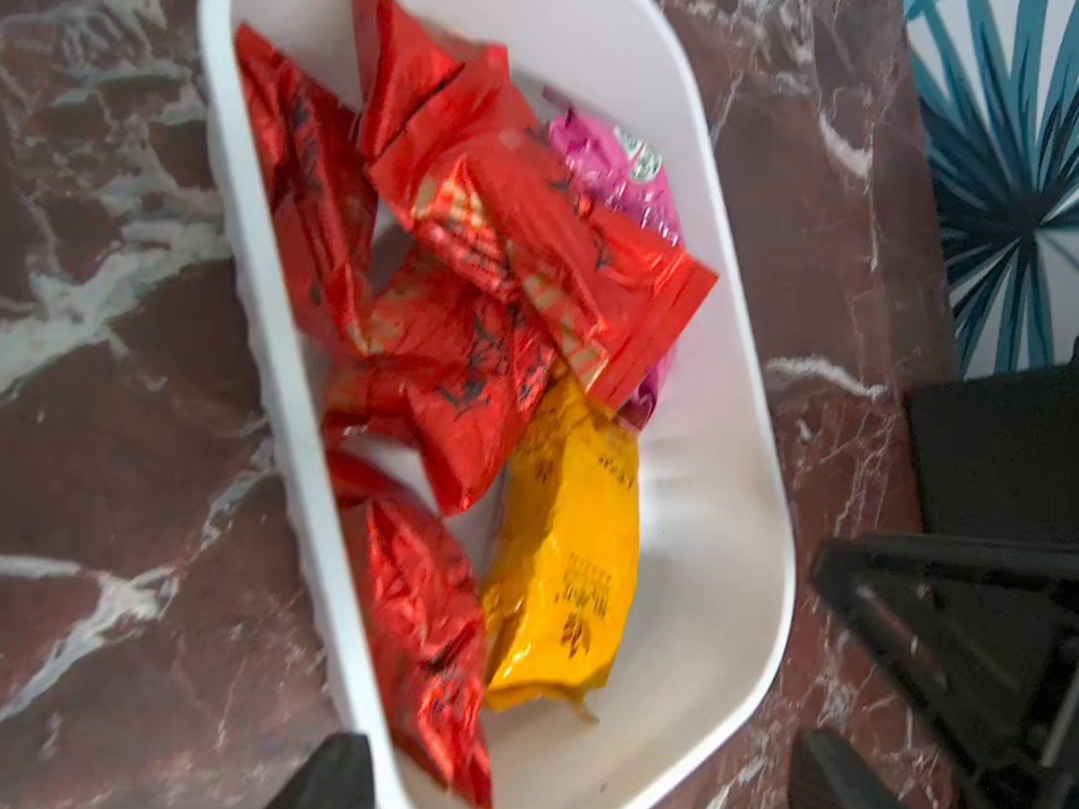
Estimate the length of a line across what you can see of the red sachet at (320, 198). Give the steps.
True span ~ 7.9 cm
Endpoints: (291, 61), (354, 353)
Span in the image = sqrt((354 - 291)**2 + (353 - 61)**2) = 299 px
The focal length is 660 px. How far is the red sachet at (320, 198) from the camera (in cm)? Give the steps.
Depth = focal length * true span / span in the image = 660 * 7.9 / 299 = 17.4 cm
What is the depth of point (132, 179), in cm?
18.3
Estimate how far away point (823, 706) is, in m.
0.350
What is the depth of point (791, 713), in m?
0.334
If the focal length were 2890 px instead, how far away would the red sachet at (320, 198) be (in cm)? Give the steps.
Depth = focal length * true span / span in the image = 2890 * 7.9 / 299 = 76.4 cm
